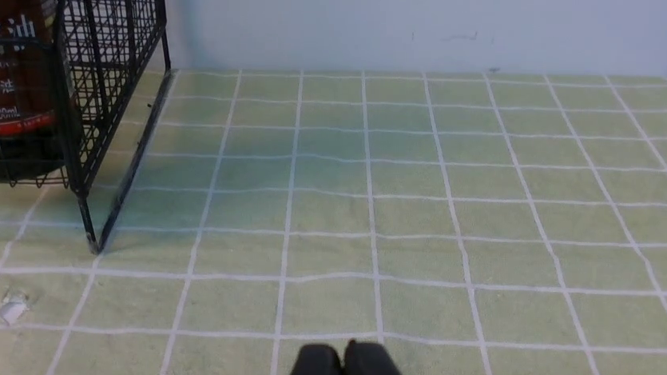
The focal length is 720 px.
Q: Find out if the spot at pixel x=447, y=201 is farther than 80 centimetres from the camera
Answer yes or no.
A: no
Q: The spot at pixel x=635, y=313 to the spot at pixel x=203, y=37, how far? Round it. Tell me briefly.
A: Approximately 37 centimetres.
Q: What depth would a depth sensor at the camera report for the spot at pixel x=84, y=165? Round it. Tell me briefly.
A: I'd say 37 centimetres.
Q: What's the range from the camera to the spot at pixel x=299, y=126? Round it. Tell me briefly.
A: Close to 50 centimetres.
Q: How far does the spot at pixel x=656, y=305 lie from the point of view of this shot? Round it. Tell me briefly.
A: Roughly 36 centimetres from the viewpoint.
